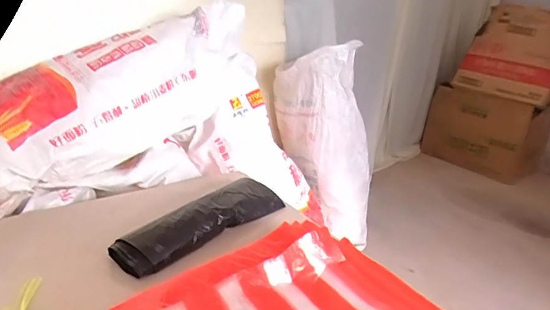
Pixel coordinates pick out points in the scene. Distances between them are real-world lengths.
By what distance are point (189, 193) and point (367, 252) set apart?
79.9 cm

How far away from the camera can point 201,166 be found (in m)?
1.17

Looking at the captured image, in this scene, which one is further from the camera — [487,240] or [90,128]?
[487,240]

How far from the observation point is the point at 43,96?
772mm

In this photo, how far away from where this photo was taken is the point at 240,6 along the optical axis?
1.05m

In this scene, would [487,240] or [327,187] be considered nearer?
[327,187]

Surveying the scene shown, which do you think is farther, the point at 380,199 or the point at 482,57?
the point at 482,57

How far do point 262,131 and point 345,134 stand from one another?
0.36m

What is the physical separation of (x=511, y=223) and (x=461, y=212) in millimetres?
219

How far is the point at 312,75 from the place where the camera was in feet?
4.04

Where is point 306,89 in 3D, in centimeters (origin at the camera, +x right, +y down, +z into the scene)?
(10.1, -20.8, 126.2)

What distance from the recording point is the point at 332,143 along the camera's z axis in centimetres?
134.2

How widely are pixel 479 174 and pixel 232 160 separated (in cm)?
165.4

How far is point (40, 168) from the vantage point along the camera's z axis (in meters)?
0.73

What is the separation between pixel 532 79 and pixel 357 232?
136.4cm

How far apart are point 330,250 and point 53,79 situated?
65.4 centimetres

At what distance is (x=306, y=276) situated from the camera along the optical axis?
0.56 metres

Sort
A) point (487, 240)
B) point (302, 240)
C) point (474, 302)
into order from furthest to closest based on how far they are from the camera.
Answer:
point (487, 240), point (474, 302), point (302, 240)

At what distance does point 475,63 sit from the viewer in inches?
81.66

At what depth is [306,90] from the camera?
1264mm

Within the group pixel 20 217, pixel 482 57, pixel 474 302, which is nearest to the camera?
pixel 20 217

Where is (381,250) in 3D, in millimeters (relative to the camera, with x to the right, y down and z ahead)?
(398, 355, 1467)

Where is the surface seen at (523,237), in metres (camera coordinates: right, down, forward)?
(1.071, 0.357, 1.714)
